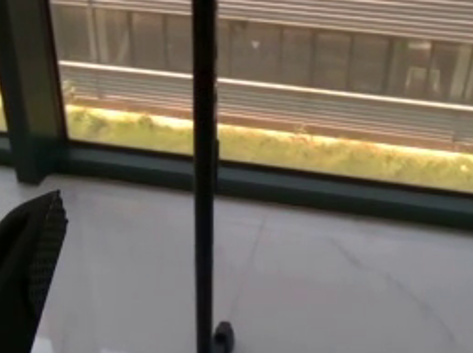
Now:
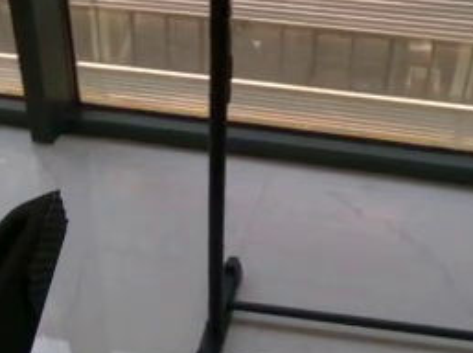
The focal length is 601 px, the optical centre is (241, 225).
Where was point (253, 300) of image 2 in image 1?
out of view
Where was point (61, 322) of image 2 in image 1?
out of view
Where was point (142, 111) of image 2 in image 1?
[133, 146]
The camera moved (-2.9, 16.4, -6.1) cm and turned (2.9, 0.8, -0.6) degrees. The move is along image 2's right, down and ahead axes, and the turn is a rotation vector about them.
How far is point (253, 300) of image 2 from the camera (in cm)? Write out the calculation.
Same point in image 1: out of view, so can't triangulate
Estimated depth ≈ 105.5 cm
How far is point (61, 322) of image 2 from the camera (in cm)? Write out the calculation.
Same point in image 1: out of view, so can't triangulate
Estimated depth ≈ 98.0 cm
